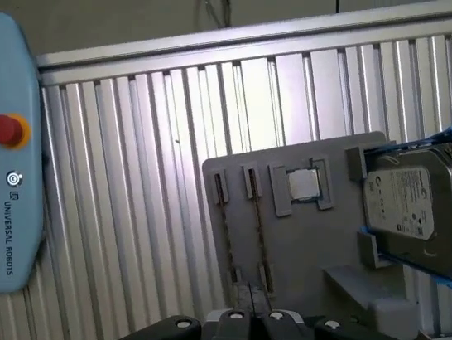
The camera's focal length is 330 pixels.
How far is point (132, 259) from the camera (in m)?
0.378
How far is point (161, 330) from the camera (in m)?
0.106
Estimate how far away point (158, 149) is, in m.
0.373
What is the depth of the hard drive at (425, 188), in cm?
26.6
